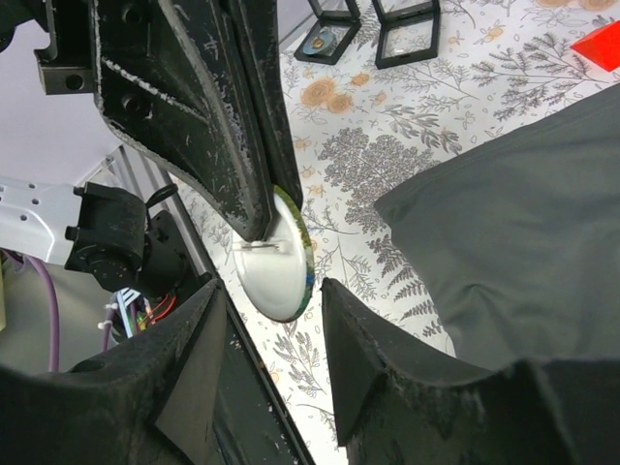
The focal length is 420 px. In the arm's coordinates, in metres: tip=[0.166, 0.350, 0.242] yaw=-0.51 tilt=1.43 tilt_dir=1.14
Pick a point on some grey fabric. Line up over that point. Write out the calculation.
Grey fabric: at (535, 225)
Going straight down, the gripper lands at: (273, 288)
Gap right in the image ~ 0.110 m
Gap up in the image ~ 0.110 m
Image right, in the arm's axes = (cos(yaw), sin(yaw)) = (cos(-0.51), sin(-0.51)) = (0.873, -0.488)
Image up, in the arm's axes = (-sin(yaw), cos(yaw)) = (0.488, 0.873)
Move = gap right * image right + gap up * image up = 0.110 * (0.873, -0.488) + 0.110 * (0.488, 0.873) = (0.150, 0.042) m
New position = tip + move = (0.166, 0.350) + (0.150, 0.042) = (0.316, 0.392) m
Length of the move = sqrt(0.150**2 + 0.042**2) = 0.156 m
Lined up to begin with (within 0.02 m)? 0.156 >= 0.02, so no
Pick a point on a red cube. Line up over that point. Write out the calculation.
Red cube: at (605, 47)
Going straight down, the gripper lands at: (273, 288)
Gap right in the image ~ 0.210 m
Gap up in the image ~ 0.269 m
Image right, in the arm's axes = (cos(yaw), sin(yaw)) = (cos(-0.51), sin(-0.51)) = (0.873, -0.488)
Image up, in the arm's axes = (-sin(yaw), cos(yaw)) = (0.488, 0.873)
Move = gap right * image right + gap up * image up = 0.210 * (0.873, -0.488) + 0.269 * (0.488, 0.873) = (0.315, 0.132) m
New position = tip + move = (0.166, 0.350) + (0.315, 0.132) = (0.481, 0.482) m
Length of the move = sqrt(0.315**2 + 0.132**2) = 0.342 m
Lined up to begin with (within 0.02 m)? 0.342 >= 0.02, so no
